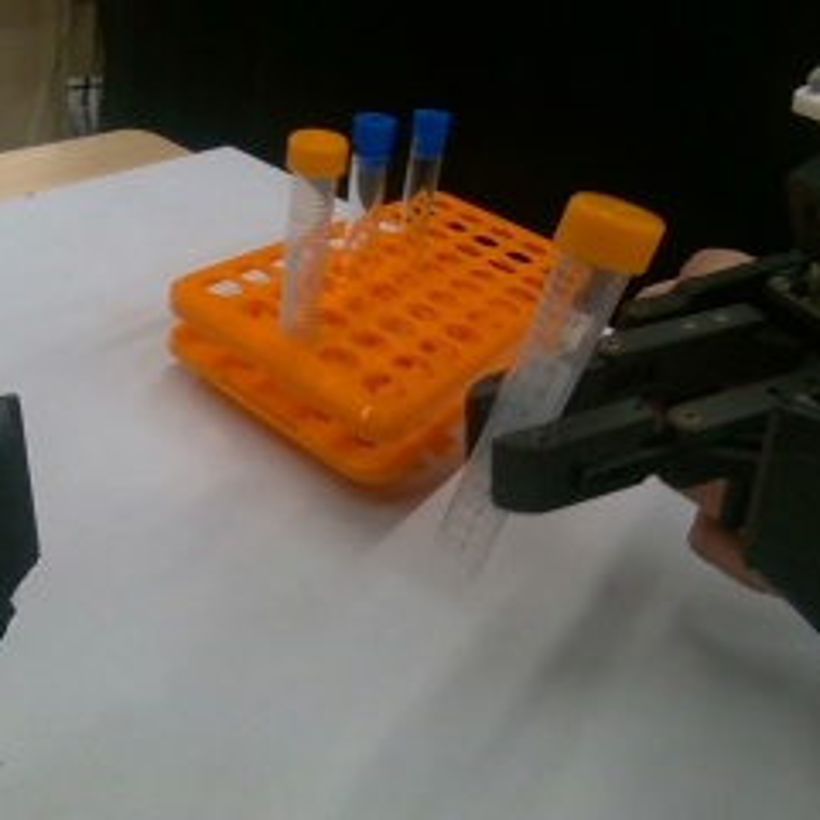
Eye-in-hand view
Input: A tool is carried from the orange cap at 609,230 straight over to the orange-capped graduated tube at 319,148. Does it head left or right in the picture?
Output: left
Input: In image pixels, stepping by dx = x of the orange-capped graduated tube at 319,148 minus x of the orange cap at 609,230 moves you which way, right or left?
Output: left
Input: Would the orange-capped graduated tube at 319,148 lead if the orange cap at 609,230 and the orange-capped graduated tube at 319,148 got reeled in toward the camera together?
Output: no
